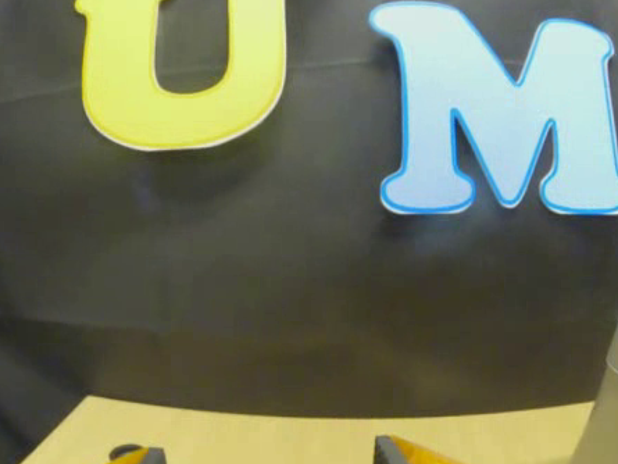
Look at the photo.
nearest pick (pixel (x=440, y=74), pixel (x=79, y=392)) - pixel (x=440, y=74)
pixel (x=499, y=438) distance to camera - 55.8 cm
lens-to-pixel (x=585, y=13) distance - 50.2 cm
pixel (x=149, y=53) z-depth - 54.5 cm
pixel (x=239, y=289) depth estimate - 59.2 cm
